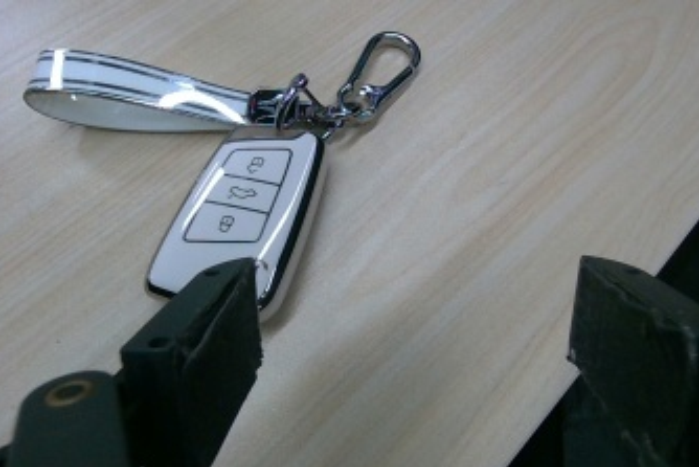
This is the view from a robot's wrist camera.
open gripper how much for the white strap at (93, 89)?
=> approximately 0.8 inches
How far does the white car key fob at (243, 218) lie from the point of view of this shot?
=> approximately 5.2 inches
